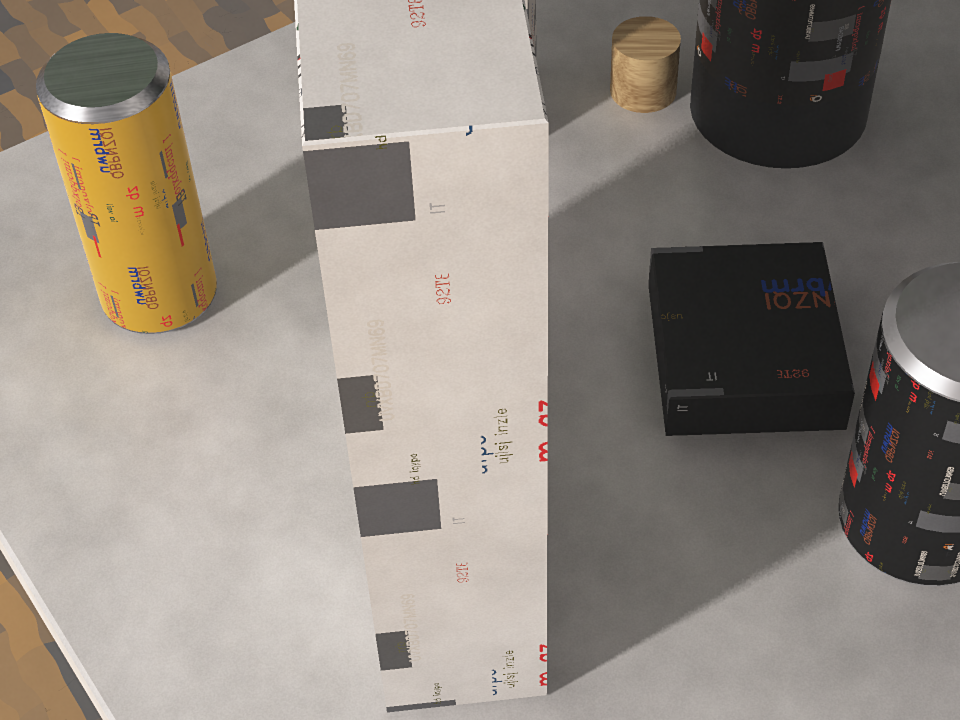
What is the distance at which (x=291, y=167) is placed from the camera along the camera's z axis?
81.9cm

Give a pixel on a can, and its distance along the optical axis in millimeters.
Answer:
[129, 180], 675 millimeters

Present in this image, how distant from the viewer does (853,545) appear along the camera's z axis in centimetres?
66.2

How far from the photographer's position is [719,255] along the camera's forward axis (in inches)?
29.01

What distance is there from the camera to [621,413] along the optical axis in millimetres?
715

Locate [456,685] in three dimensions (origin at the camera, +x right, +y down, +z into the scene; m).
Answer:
(-0.009, 0.120, 0.617)

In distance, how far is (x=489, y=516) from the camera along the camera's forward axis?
0.535 meters

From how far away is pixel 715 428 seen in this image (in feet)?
2.305

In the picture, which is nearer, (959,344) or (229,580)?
(959,344)

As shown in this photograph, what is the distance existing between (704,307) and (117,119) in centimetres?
25.6

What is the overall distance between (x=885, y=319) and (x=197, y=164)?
1.229ft

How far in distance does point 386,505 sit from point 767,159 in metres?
0.356

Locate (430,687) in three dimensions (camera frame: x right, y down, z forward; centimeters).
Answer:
(-1.8, 12.0, 61.6)

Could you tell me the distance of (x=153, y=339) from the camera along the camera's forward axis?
750 mm

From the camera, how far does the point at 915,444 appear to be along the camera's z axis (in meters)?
0.593

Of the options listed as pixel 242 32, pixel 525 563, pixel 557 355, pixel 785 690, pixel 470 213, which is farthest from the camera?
pixel 242 32

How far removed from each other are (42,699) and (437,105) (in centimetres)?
117.9

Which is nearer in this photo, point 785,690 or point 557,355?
point 785,690
